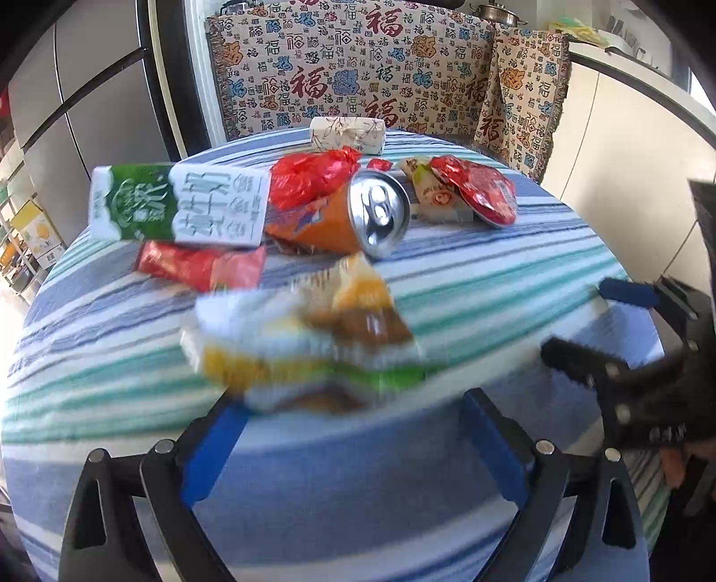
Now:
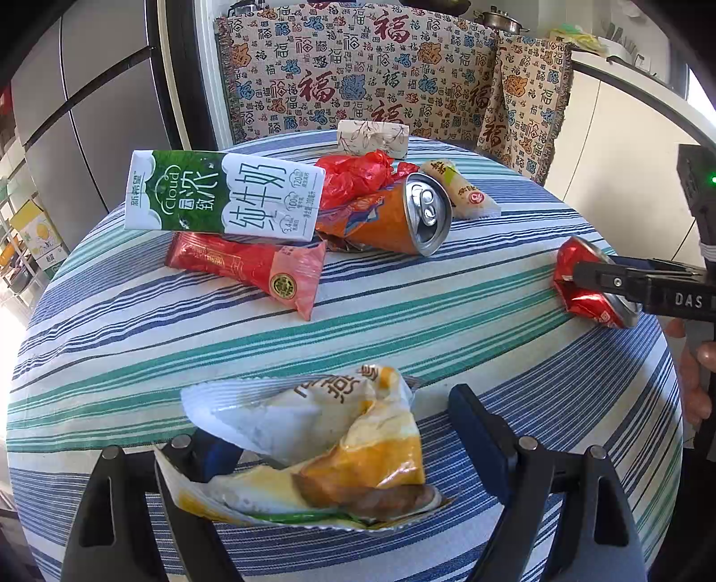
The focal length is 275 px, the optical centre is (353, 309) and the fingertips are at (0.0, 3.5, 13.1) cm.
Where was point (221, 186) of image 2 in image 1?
[171, 196]
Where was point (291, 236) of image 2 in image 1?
[239, 241]
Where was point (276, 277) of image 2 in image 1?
[216, 284]
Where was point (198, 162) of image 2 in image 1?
[149, 175]
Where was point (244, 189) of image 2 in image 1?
[191, 197]
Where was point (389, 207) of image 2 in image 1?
[334, 208]
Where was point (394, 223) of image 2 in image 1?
[338, 225]
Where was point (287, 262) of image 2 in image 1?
[225, 269]
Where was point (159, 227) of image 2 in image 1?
[119, 238]
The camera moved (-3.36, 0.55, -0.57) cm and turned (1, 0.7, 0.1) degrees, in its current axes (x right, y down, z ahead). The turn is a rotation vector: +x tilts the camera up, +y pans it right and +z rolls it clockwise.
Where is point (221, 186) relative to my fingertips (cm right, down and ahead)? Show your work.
In image 1: (171, 196)
Lens distortion: too large to triangulate
Depth by eye ≈ 12.6 cm
Right of the camera ≈ -7.1 cm
Down from the camera ≈ -6.7 cm
From the fingertips = (right, down, depth) − fingertips = (-7.1, -6.7, 12.6) − (0.0, 3.5, 13.1) = (-7.1, -10.2, -0.5) cm
Between the fingers? no
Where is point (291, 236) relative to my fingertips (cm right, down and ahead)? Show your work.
In image 1: (239, 241)
Lens distortion: too large to triangulate
Depth by eye ≈ 15.7 cm
Right of the camera ≈ -3.7 cm
Down from the camera ≈ -4.4 cm
From the fingertips = (right, down, depth) − fingertips = (-3.7, -4.4, 15.7) − (0.0, 3.5, 13.1) = (-3.7, -7.9, 2.6) cm
Between the fingers? no
